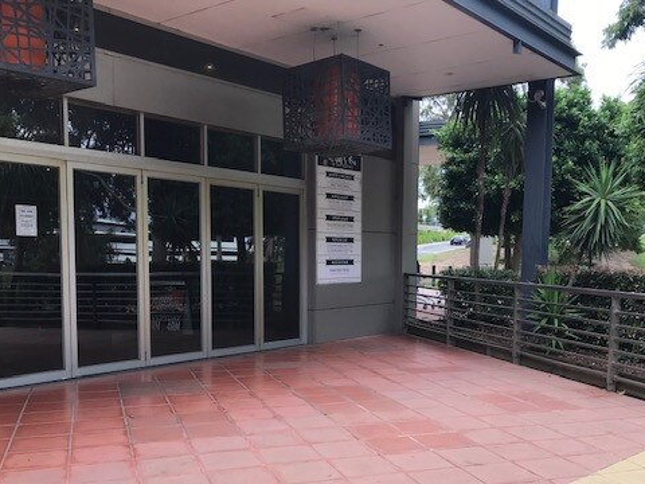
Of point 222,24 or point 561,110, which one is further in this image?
point 561,110

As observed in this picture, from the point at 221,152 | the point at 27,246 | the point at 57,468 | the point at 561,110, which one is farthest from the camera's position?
the point at 561,110

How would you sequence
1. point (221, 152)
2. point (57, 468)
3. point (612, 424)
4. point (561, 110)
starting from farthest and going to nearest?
point (561, 110)
point (221, 152)
point (612, 424)
point (57, 468)

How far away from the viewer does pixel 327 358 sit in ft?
19.9

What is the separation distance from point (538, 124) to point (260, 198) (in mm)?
3314

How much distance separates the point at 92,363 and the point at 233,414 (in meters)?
1.77

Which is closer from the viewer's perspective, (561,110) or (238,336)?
(238,336)

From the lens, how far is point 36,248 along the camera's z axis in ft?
15.9

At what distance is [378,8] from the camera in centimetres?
441

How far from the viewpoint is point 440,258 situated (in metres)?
28.1

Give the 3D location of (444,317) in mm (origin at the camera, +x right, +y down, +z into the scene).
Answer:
(1587, 990, 7277)

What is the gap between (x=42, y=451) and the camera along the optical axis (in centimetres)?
347

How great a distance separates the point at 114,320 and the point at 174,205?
1225mm

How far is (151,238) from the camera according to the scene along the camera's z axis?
5.54 m

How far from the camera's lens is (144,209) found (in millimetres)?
5457

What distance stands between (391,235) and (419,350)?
1803 millimetres

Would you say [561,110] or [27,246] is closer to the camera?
[27,246]

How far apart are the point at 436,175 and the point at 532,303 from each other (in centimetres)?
1842

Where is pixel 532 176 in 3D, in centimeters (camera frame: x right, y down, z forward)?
(246, -76, 647)

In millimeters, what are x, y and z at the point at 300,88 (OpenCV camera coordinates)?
(-188, -1331, 4914)

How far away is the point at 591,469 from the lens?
3195mm

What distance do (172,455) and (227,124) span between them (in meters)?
3.62

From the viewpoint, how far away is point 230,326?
6.16 m
